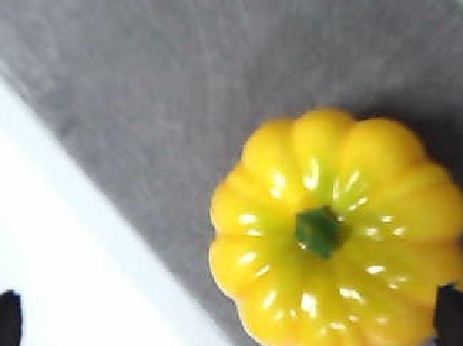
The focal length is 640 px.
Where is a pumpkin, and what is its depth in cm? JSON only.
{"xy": [338, 235], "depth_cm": 18.5}
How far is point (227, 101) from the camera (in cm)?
25.6
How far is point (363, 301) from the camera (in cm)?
18.0
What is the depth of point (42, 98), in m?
0.288
